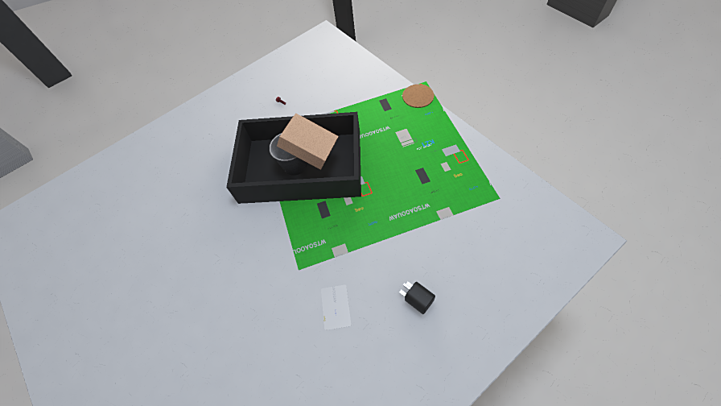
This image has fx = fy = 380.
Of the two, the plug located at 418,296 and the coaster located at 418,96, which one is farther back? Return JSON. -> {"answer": "coaster"}
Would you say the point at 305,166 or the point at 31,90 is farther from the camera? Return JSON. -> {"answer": "point at 31,90"}
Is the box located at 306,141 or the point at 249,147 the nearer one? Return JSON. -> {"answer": "box located at 306,141"}
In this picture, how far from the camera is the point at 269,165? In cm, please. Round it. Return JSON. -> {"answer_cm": 97}
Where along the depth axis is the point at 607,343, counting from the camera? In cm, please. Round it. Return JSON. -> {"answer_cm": 127}
